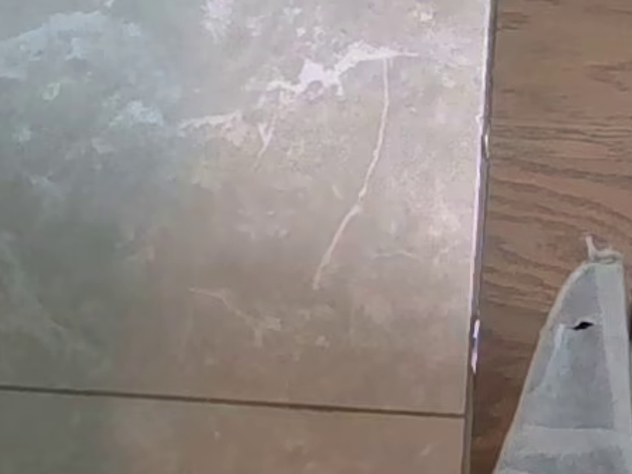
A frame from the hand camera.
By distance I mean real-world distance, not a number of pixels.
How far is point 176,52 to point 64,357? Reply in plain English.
roughly 8.4 inches
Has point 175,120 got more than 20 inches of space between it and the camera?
yep
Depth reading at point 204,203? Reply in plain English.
Point 204,203 sits about 24.9 inches away.
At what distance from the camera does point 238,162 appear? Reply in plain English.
The depth is 24.9 inches.
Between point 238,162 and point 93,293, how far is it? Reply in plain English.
Approximately 5.0 inches.
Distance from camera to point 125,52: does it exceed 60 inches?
nope
